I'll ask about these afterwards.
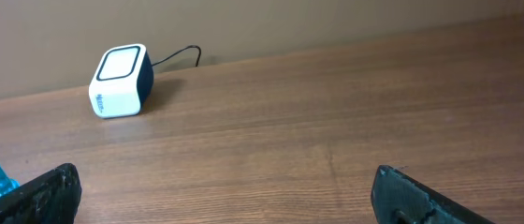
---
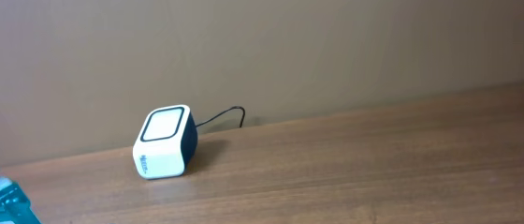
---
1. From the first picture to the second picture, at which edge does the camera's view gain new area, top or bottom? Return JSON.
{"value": "top"}
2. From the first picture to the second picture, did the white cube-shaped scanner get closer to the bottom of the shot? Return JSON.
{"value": "yes"}
